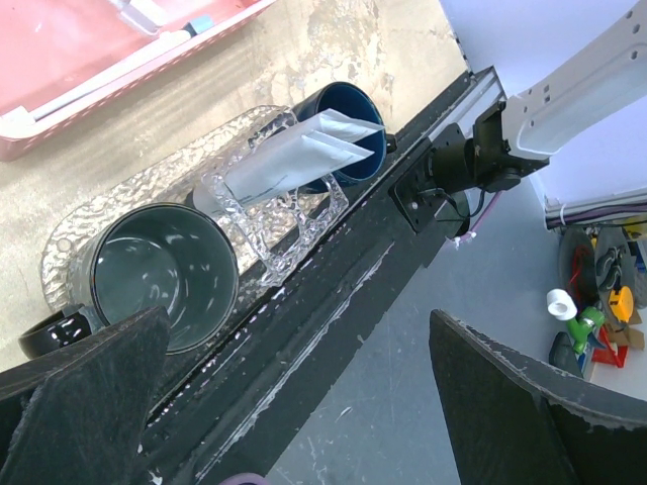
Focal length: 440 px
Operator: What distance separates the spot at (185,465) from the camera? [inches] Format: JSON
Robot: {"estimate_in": 13.0}
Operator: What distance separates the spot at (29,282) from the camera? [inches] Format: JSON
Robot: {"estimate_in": 11.2}
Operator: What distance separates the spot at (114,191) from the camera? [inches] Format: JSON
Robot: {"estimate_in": 12.9}
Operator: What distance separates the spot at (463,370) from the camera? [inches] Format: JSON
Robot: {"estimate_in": 4.4}
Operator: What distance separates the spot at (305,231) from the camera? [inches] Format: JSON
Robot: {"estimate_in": 13.5}
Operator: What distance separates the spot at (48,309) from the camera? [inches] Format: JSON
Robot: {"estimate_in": 11.4}
